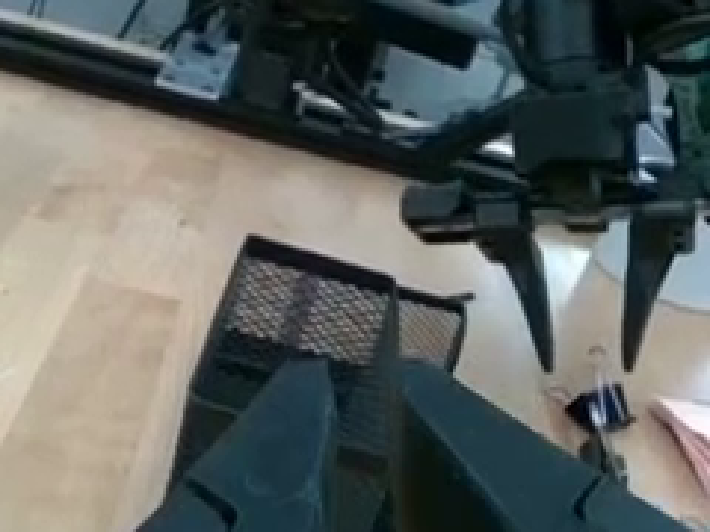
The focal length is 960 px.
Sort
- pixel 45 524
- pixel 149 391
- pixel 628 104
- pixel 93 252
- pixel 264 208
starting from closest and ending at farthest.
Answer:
pixel 45 524, pixel 149 391, pixel 628 104, pixel 93 252, pixel 264 208

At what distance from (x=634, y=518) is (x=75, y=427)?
0.324m

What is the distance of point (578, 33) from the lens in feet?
1.582

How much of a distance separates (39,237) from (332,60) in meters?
0.345

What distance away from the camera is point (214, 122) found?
728 millimetres

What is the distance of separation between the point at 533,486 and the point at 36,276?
416 millimetres

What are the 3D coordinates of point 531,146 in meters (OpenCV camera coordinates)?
(0.081, -0.056, 0.456)

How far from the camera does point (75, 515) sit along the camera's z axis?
0.324 metres

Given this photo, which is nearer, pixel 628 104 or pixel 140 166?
pixel 628 104

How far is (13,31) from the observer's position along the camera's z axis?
753 millimetres

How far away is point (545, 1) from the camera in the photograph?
19.37 inches

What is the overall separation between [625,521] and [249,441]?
0.031 metres

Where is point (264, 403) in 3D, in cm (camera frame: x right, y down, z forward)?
(-0.9, 1.3, 9.3)

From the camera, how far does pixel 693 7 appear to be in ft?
1.509

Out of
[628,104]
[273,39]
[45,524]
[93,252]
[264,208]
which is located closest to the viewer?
[45,524]

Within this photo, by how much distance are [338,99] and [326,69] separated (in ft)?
0.086

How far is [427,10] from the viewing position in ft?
3.709

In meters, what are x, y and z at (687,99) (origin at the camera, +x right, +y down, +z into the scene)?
(0.217, -0.111, 0.651)

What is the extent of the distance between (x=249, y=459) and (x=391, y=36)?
1.113 m

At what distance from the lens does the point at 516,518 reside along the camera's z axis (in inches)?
2.78

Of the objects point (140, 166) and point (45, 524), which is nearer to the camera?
point (45, 524)

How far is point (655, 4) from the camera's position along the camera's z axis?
0.471 metres

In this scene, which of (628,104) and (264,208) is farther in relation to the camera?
(264,208)
